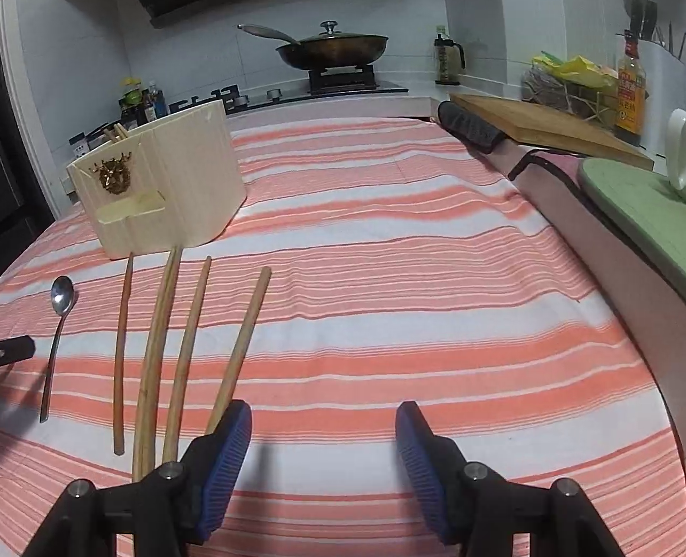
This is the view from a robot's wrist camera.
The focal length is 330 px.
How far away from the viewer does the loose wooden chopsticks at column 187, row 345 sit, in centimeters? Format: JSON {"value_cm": 19}
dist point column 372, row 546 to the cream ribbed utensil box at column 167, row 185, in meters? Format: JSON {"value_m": 0.29}
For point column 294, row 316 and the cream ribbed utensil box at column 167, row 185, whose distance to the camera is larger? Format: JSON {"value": "cream ribbed utensil box at column 167, row 185"}
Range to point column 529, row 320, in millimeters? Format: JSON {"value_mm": 174}
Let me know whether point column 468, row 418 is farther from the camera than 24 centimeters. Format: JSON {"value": false}
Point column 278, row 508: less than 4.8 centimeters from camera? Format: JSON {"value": false}
